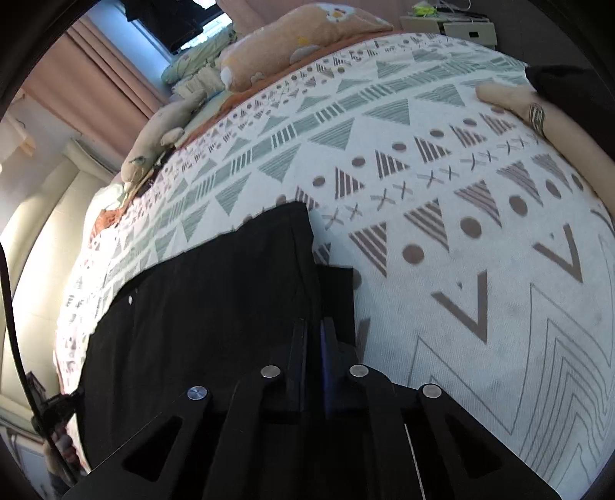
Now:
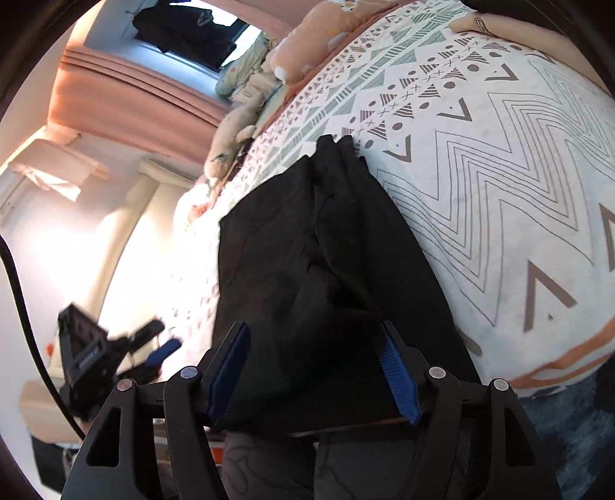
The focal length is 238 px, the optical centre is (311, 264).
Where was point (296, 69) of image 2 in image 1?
[245, 76]
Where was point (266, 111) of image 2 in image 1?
[199, 115]
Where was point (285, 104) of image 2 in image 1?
[218, 117]
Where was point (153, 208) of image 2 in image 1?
[67, 200]
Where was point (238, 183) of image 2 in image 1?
[143, 208]
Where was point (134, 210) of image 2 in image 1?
[49, 199]
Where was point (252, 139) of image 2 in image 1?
[174, 148]
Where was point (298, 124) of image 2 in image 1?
[217, 156]
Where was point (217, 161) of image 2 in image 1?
[134, 164]
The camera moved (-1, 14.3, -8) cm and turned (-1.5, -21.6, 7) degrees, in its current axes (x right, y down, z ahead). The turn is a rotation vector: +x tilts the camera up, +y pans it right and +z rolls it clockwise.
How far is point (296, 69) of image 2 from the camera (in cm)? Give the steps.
In image 1: (245, 76)
Lens distortion: too large to triangulate
Depth ≈ 72.0 cm
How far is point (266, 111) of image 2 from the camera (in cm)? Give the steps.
In image 1: (199, 115)
Lens distortion: too large to triangulate
Depth ≈ 107.1 cm
